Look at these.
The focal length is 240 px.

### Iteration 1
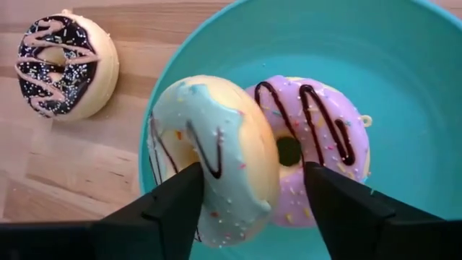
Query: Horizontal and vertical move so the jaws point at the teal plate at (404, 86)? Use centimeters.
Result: Right 8.3 cm, up 3.3 cm
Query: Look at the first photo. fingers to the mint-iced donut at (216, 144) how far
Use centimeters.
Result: 2.8 cm
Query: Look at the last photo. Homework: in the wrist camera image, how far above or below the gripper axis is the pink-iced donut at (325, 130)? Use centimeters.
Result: Up 1.9 cm

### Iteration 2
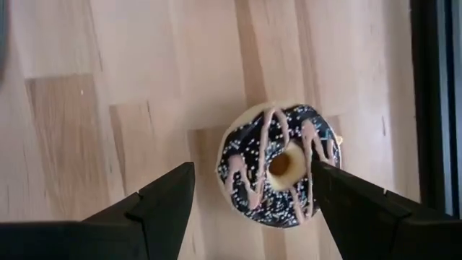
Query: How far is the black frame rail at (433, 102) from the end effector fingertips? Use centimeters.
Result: 16.5 cm

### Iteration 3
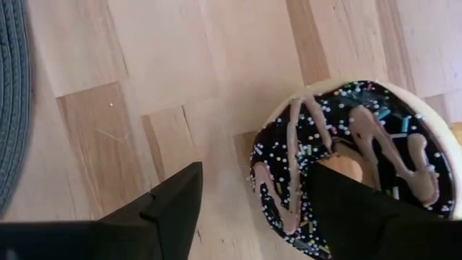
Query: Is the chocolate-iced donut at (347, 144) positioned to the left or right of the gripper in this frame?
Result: Right
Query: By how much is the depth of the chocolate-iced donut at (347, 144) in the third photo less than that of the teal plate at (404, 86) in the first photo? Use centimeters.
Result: 4.0 cm
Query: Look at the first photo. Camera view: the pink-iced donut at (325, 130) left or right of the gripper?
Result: Right
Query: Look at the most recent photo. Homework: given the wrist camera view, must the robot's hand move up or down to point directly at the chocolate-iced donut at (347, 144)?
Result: Up
